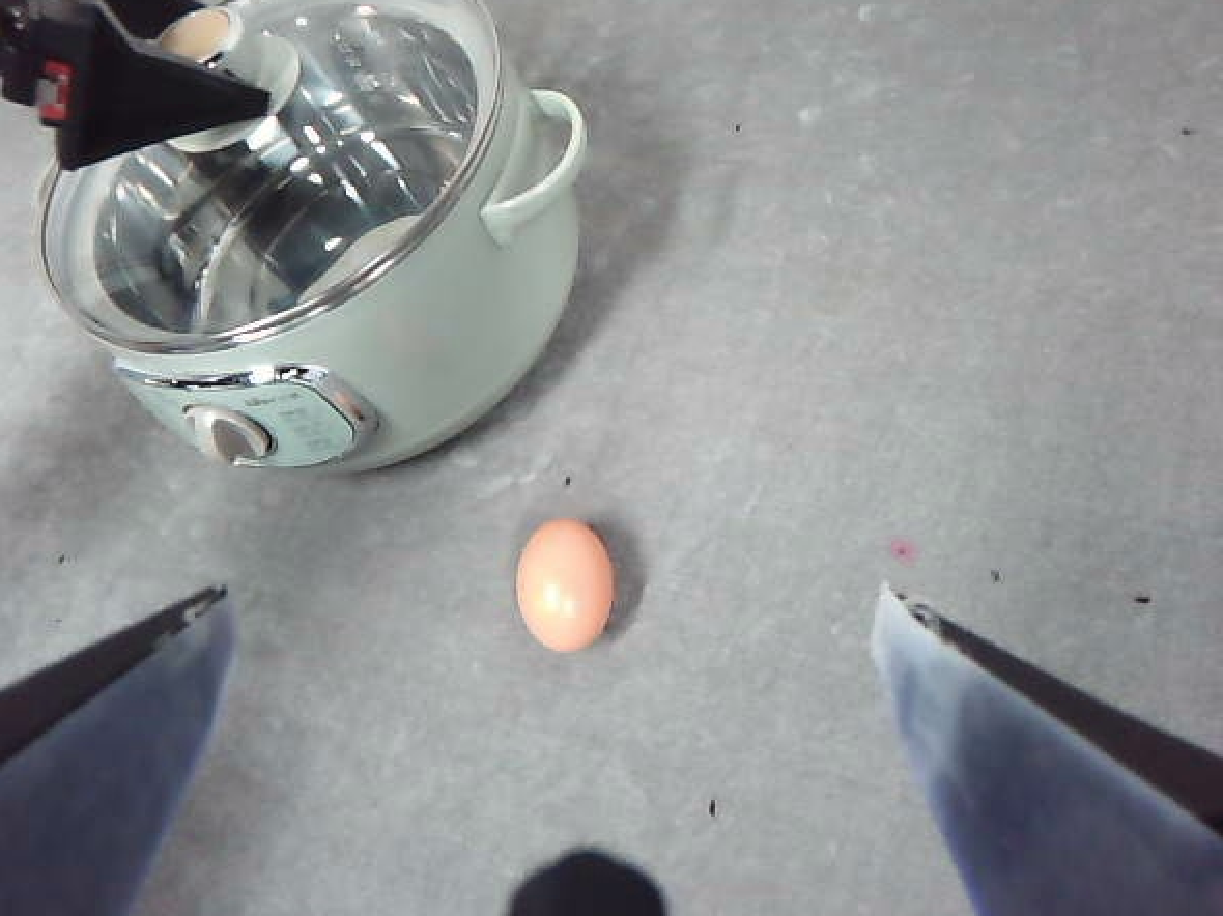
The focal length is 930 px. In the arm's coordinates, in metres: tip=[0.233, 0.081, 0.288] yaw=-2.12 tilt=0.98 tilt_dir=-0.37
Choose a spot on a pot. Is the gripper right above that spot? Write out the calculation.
Pot: at (340, 208)
Going straight down, the gripper lands at: (761, 888)
Gap right in the image ~ -0.192 m
Gap up in the image ~ 0.347 m
Image right, in the arm's axes = (cos(yaw), sin(yaw)) = (cos(-2.12), sin(-2.12)) = (-0.522, -0.853)
Image up, in the arm's axes = (-sin(yaw), cos(yaw)) = (0.853, -0.522)
Move = gap right * image right + gap up * image up = -0.192 * (-0.522, -0.853) + 0.347 * (0.853, -0.522) = (0.396, -0.017) m
New position = tip + move = (0.233, 0.081) + (0.396, -0.017) = (0.629, 0.064) m
Distance to move = sqrt(0.396**2 + (-0.017)**2) = 0.396 m
Lined up (within 0.02 m)? 0.396 >= 0.02, so no
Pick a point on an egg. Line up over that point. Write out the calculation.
Egg: at (564, 587)
Going straight down, the gripper lands at: (761, 888)
Gap right in the image ~ -0.066 m
Gap up in the image ~ 0.111 m
Image right, in the arm's axes = (cos(yaw), sin(yaw)) = (cos(-2.12), sin(-2.12)) = (-0.522, -0.853)
Image up, in the arm's axes = (-sin(yaw), cos(yaw)) = (0.853, -0.522)
Move = gap right * image right + gap up * image up = -0.066 * (-0.522, -0.853) + 0.111 * (0.853, -0.522) = (0.129, -0.002) m
New position = tip + move = (0.233, 0.081) + (0.129, -0.002) = (0.362, 0.079) m
Distance to move = sqrt(0.129**2 + (-0.002)**2) = 0.129 m
Already lined up (within 0.02 m)? 0.129 >= 0.02, so no
